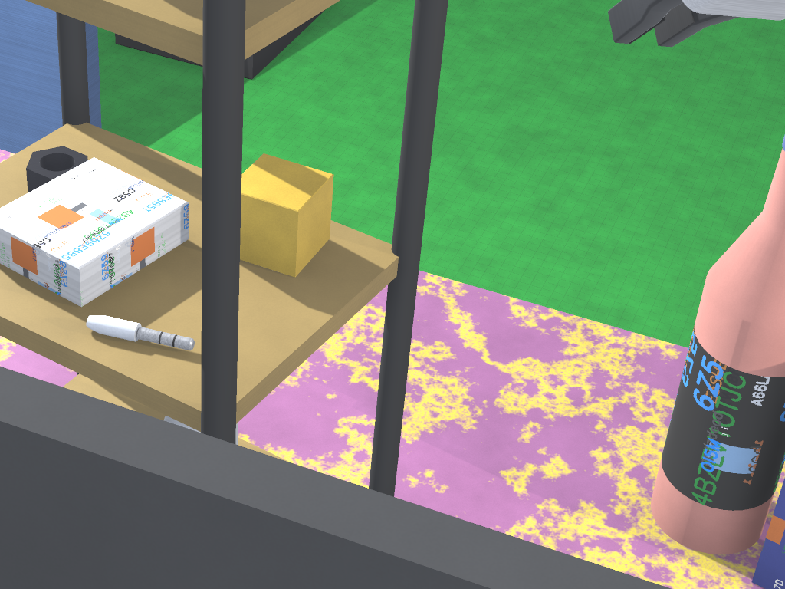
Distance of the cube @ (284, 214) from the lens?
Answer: The cube @ (284, 214) sits about 801 mm away.
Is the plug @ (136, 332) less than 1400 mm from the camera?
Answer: Yes.
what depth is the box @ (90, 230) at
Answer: Somewhere near 798 mm.
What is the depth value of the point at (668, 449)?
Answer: 968 mm or so.
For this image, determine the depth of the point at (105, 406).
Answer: About 419 mm.
